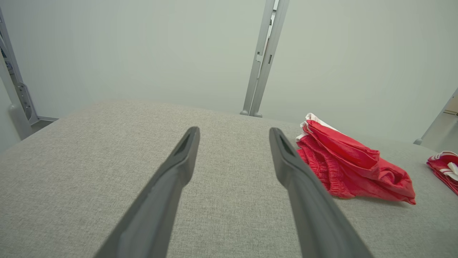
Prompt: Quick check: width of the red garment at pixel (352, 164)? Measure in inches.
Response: 3

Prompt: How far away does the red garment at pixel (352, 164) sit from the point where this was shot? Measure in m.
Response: 0.24

